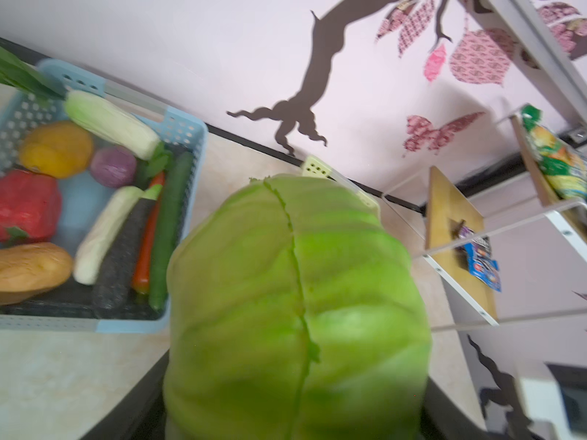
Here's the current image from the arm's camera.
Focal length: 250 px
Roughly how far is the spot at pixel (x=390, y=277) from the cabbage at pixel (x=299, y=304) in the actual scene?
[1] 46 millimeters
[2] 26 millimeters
2
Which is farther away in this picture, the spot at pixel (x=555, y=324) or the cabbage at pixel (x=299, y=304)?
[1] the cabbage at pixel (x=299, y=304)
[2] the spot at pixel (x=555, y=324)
2
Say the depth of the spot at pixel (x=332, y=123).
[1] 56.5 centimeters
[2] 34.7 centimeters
1
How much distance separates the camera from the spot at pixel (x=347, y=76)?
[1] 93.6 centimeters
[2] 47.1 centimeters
2
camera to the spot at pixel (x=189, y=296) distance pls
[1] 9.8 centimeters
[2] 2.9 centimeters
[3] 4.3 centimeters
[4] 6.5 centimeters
4
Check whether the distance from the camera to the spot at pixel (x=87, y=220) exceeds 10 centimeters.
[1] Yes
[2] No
1
